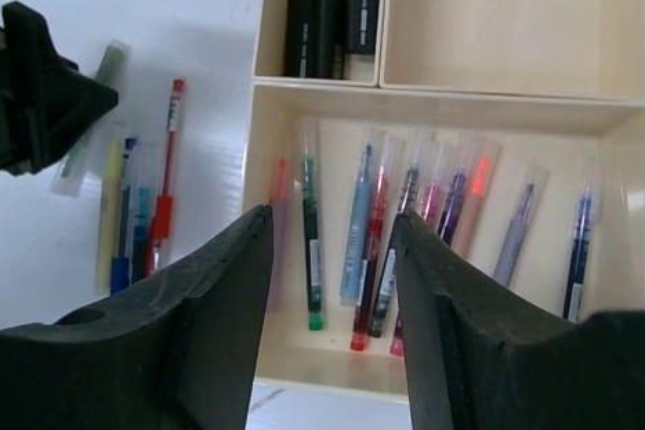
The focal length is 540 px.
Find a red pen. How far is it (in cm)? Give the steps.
Position in the image: (388, 143)
Edges: (357, 350), (390, 137)
Apparent size = sqrt((390 - 357)^2 + (350 - 137)^2) = 216 px
Real size: about 14.1 cm
Depth = focal length * real size / apparent size = 540 * 14.1 / 216 = 35.2 cm
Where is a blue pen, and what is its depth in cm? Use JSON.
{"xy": [587, 205], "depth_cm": 34.8}
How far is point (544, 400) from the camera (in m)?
0.044
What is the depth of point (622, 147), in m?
0.328
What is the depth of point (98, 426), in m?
0.057
